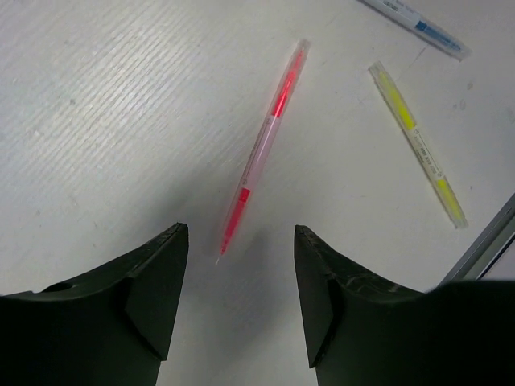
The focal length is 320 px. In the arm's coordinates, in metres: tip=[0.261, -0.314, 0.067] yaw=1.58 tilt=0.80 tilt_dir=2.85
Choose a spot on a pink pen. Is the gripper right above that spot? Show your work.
Pink pen: at (254, 166)
Spot straight below the gripper: (217, 211)
Offset right in the picture ≈ 0.024 m
Offset up in the picture ≈ 0.029 m
Picture right, in the arm's axes = (cos(yaw), sin(yaw)) = (cos(1.58), sin(1.58)) = (-0.009, 1.000)
Picture up, in the arm's axes = (-sin(yaw), cos(yaw)) = (-1.000, -0.009)
Move = offset right × picture right + offset up × picture up = 0.024 × (-0.009, 1.000) + 0.029 × (-1.000, -0.009) = (-0.029, 0.024) m
New position = tip + move = (0.261, -0.314) + (-0.029, 0.024) = (0.232, -0.290) m
Length of the move = √((-0.029)² + 0.024²) = 0.038 m
Lined up (within 0.02 m)? 0.038 ≥ 0.02, so no
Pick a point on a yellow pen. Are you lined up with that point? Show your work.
Yellow pen: at (383, 80)
Spot straight below the gripper: (217, 211)
Offset right in the picture ≈ 0.116 m
Offset up in the picture ≈ 0.088 m
Picture right, in the arm's axes = (cos(yaw), sin(yaw)) = (cos(1.58), sin(1.58)) = (-0.009, 1.000)
Picture up, in the arm's axes = (-sin(yaw), cos(yaw)) = (-1.000, -0.009)
Move = offset right × picture right + offset up × picture up = 0.116 × (-0.009, 1.000) + 0.088 × (-1.000, -0.009) = (-0.089, 0.115) m
New position = tip + move = (0.261, -0.314) + (-0.089, 0.115) = (0.172, -0.199) m
Length of the move = √((-0.089)² + 0.115²) = 0.145 m
Lined up (within 0.02 m)? 0.145 ≥ 0.02, so no
